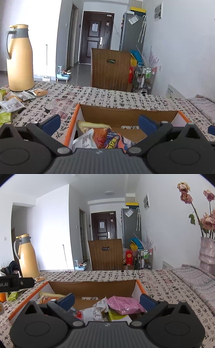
<question>Is it the case that the cloth-covered worktop at (118, 96) is closer to the camera than the wooden chair at (110, 70)?
1. Yes
2. No</question>
<answer>1</answer>
<question>Is it the case that the thermos jug at (19, 59) is closer to the camera than the grey fridge at (132, 31)?
1. Yes
2. No</question>
<answer>1</answer>
<question>Is it the case that pixel (82, 37) is closer to the camera than pixel (185, 78)?
1. No
2. Yes</question>
<answer>1</answer>
<question>Is it the case that pixel (75, 61) is closer to the camera than pixel (111, 79)?
1. Yes
2. No</question>
<answer>2</answer>
